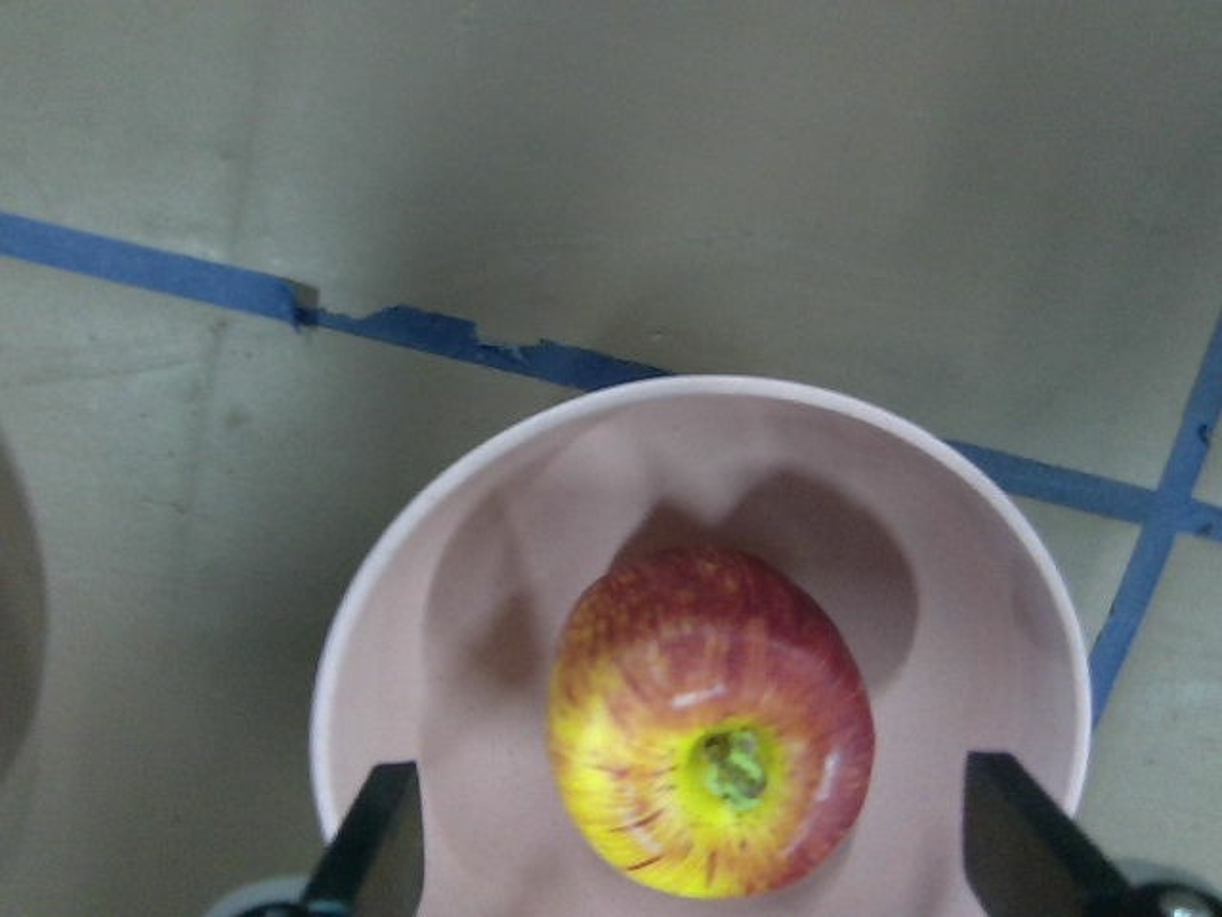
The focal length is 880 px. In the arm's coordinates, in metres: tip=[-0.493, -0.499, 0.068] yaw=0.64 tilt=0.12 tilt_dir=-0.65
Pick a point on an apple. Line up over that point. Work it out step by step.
Apple: pixel (711, 747)
Going straight down, the gripper lands at: (678, 745)
Offset right in the picture: about 0.006 m
Offset up in the picture: about -0.002 m
Picture right, in the arm's axes = (cos(yaw), sin(yaw)) = (cos(0.64), sin(0.64)) = (0.802, 0.597)
Picture up, in the arm's axes = (-sin(yaw), cos(yaw)) = (-0.597, 0.802)
Move = offset right * picture right + offset up * picture up = 0.006 * (0.802, 0.597) + (-0.002) * (-0.597, 0.802) = (0.006, 0.002) m
New position = tip + move = (-0.493, -0.499) + (0.006, 0.002) = (-0.487, -0.497) m
Length of the move = sqrt(0.006^2 + 0.002^2) = 0.006 m
Lined up before moving (within 0.02 m)? 0.006 < 0.02, so yes
